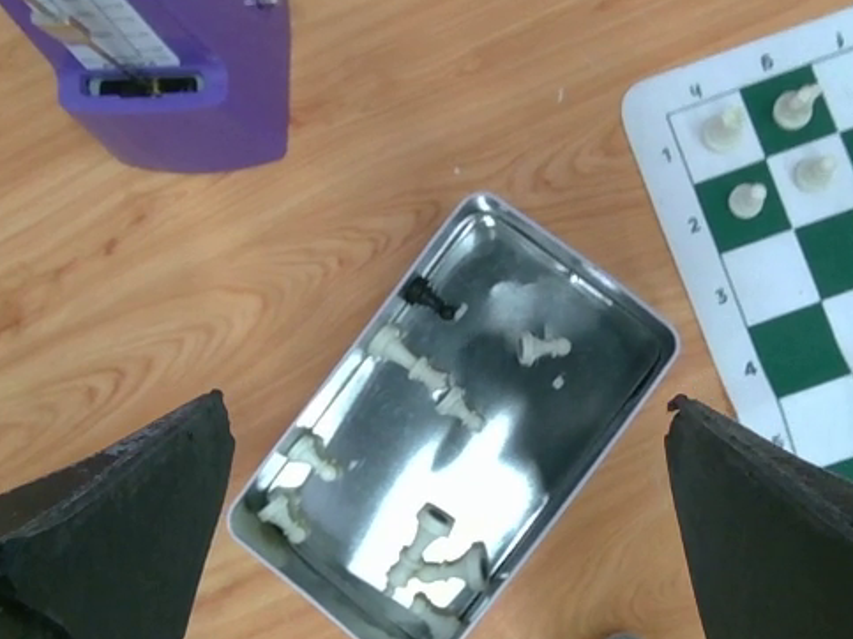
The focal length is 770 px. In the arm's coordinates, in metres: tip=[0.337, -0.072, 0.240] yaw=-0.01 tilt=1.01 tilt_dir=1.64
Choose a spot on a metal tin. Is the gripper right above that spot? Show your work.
Metal tin: at (490, 465)
Spot straight below the gripper: (510, 412)
Gap right in the picture: about -0.011 m
Gap up in the picture: about -0.026 m
Picture right, in the arm's axes = (cos(yaw), sin(yaw)) = (cos(-0.01), sin(-0.01)) = (1.000, -0.010)
Picture up, in the arm's axes = (-sin(yaw), cos(yaw)) = (0.010, 1.000)
Move = gap right * picture right + gap up * picture up = -0.011 * (1.000, -0.010) + (-0.026) * (0.010, 1.000) = (-0.011, -0.026) m
Goal = tip + move = (0.337, -0.072) + (-0.011, -0.026) = (0.326, -0.098) m
Length of the move = sqrt((-0.011)^2 + (-0.026)^2) = 0.028 m
Lined up (within 0.02 m)? 0.028 >= 0.02, so no
